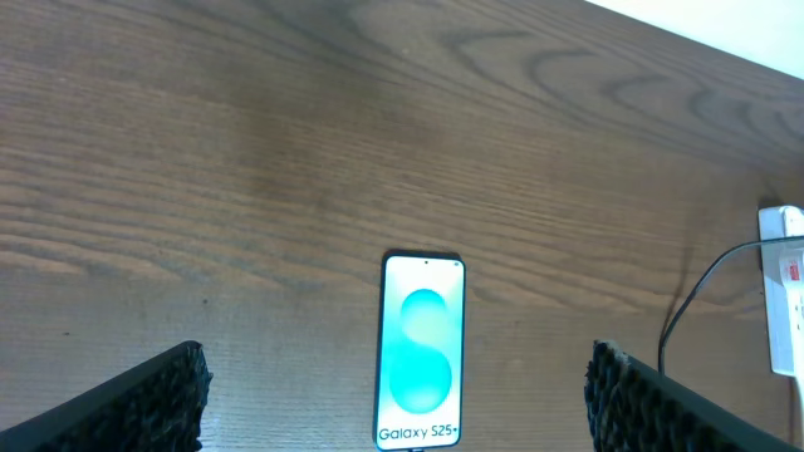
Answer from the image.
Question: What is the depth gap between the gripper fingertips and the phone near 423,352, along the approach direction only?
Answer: 0.189 m

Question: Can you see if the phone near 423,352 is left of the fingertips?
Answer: No

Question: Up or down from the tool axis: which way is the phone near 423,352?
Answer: Down

